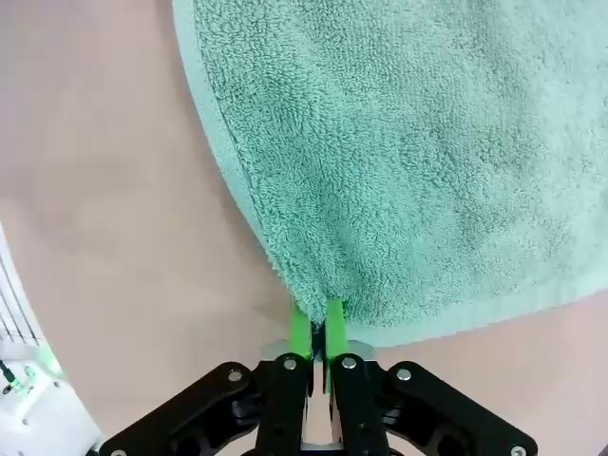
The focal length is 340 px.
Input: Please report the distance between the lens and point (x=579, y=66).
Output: 3.9 inches
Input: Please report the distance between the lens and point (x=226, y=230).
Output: 5.5 inches
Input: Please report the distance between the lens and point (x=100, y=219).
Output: 5.4 inches
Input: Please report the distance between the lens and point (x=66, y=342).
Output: 6.5 inches
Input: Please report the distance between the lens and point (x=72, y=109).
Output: 4.6 inches
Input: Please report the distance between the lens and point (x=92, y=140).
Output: 4.8 inches
